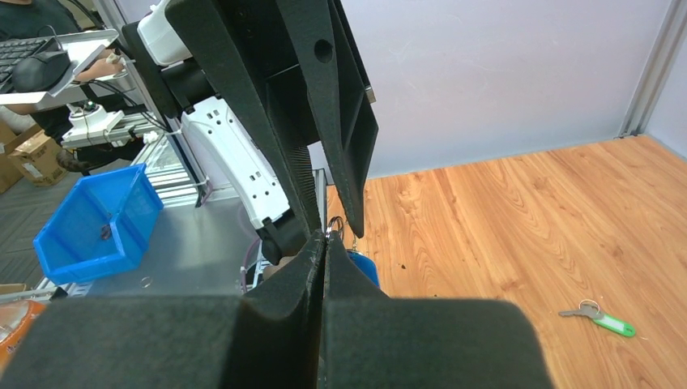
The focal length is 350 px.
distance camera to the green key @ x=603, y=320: 46.3 centimetres
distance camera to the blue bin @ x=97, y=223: 77.4 centimetres
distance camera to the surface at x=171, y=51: 38.6 centimetres
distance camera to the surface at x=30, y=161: 259.0 centimetres
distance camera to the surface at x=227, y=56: 14.7 centimetres
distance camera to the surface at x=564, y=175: 69.7 centimetres
